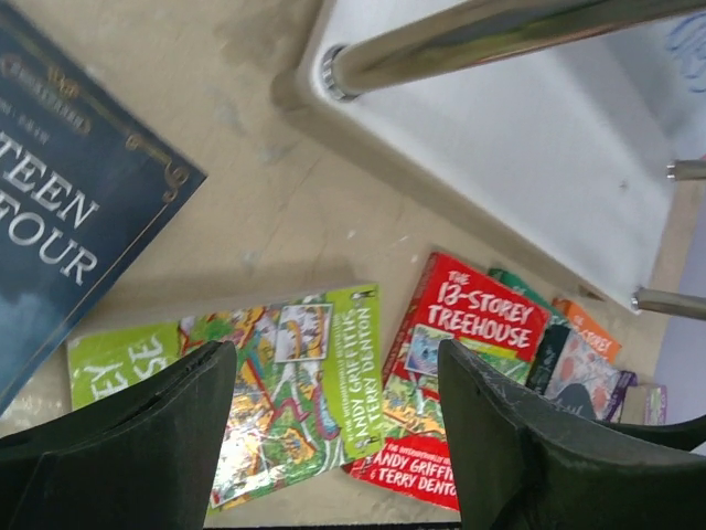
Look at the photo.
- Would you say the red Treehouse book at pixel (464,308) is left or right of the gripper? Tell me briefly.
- I'm going with right.
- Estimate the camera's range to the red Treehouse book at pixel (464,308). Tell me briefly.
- I'd say 41.1 centimetres.
